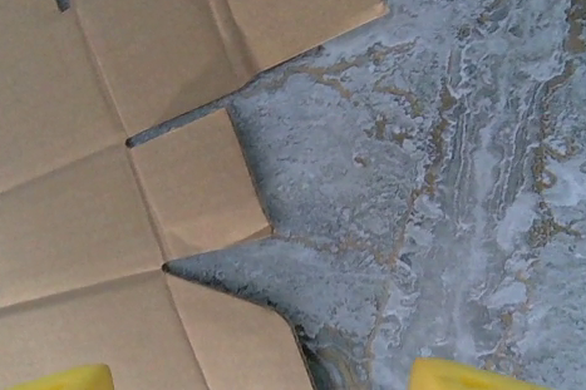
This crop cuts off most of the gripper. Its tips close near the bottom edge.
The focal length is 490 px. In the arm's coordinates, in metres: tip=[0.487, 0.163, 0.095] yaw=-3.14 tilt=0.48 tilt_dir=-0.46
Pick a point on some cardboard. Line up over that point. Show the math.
Cardboard: at (16, 236)
Where the gripper would land: (356, 260)
Offset right in the image ≈ -0.154 m
Offset up in the image ≈ -0.010 m, after correcting for the viewing angle (in raw pixels, the point is above the landing spot)
Image right, in the arm's axes = (cos(yaw), sin(yaw)) = (cos(-3.14), sin(-3.14)) = (-1.000, -0.002)
Image up, in the arm's axes = (-sin(yaw), cos(yaw)) = (0.002, -1.000)
Move = offset right × image right + offset up × image up = -0.154 × (-1.000, -0.002) + (-0.010) × (0.002, -1.000) = (0.154, 0.010) m
Target = tip + move = (0.487, 0.163) + (0.154, 0.010) = (0.641, 0.173) m
Distance to move = √(0.154² + 0.010²) = 0.154 m
Lined up already (within 0.02 m)? 0.154 ≥ 0.02, so no
